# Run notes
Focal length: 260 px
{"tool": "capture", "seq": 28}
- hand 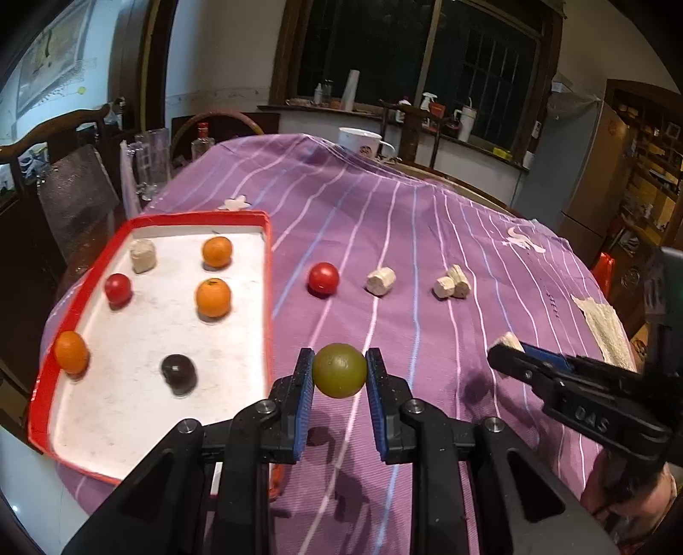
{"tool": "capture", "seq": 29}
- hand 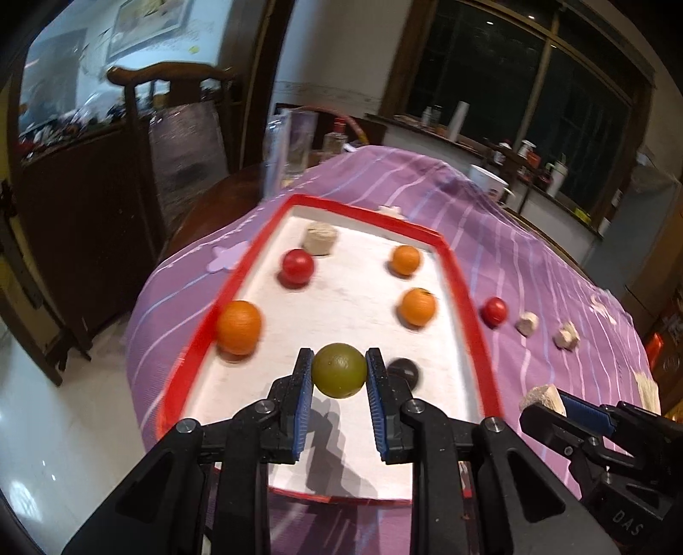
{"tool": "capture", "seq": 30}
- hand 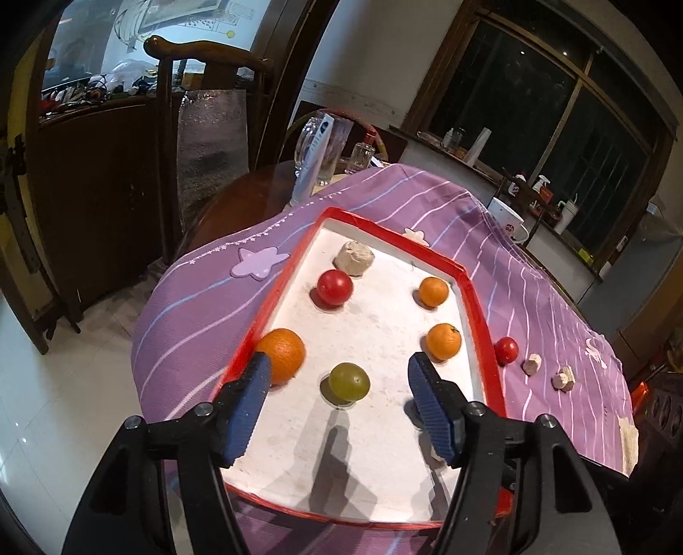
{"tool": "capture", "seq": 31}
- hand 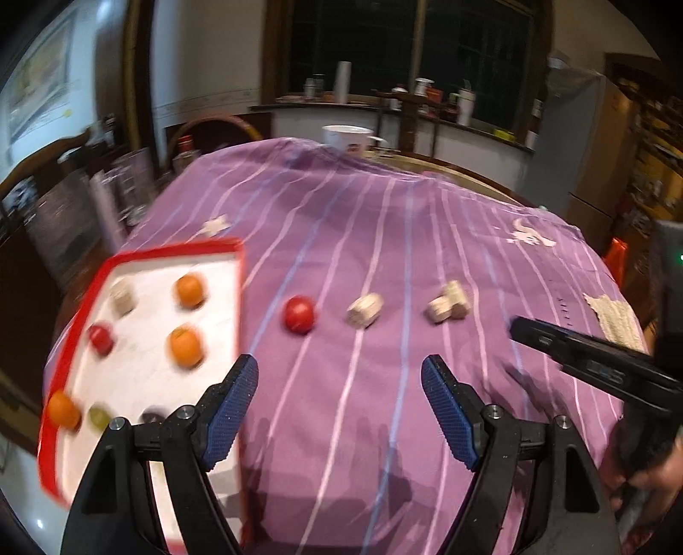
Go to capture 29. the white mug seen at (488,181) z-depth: 51.9cm
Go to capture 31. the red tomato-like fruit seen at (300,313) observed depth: 22.2cm
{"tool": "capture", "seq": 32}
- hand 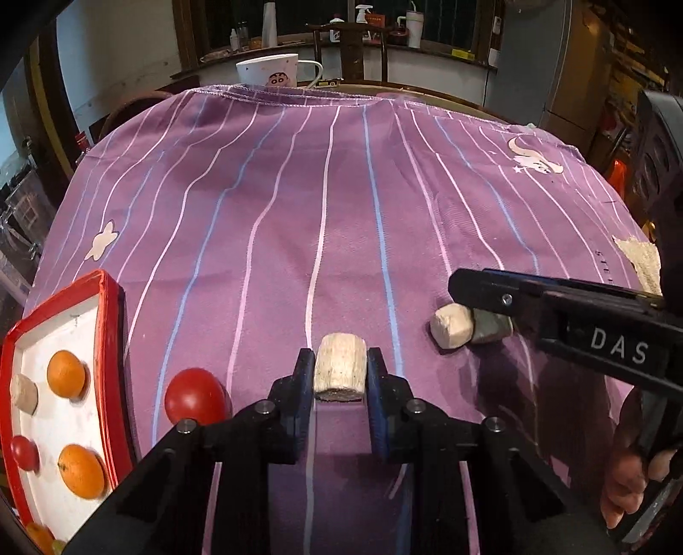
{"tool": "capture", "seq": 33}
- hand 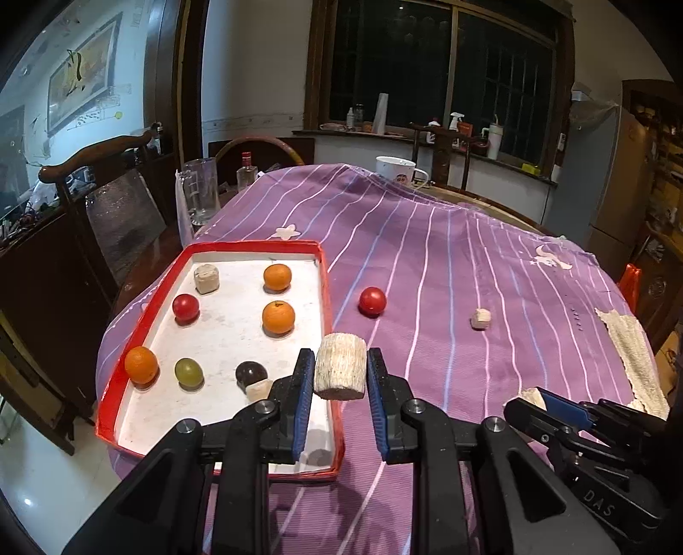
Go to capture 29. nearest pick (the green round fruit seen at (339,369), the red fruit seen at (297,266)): The green round fruit
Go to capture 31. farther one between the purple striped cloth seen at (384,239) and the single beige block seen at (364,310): The purple striped cloth
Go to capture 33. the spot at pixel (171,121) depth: 104.2cm
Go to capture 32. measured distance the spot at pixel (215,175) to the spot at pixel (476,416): 28.7cm
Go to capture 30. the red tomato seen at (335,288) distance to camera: 21.7cm
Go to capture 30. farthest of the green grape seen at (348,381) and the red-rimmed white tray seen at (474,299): The red-rimmed white tray
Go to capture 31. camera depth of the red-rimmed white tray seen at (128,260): 25.8cm
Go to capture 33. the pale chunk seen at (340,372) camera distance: 10.4cm
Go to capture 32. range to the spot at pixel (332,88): 54.5cm
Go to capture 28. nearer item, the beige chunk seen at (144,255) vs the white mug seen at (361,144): The beige chunk
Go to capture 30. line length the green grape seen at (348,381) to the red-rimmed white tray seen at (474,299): 20.4cm
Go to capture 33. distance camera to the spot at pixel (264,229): 45.8cm
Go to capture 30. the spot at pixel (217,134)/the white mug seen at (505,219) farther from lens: The white mug seen at (505,219)
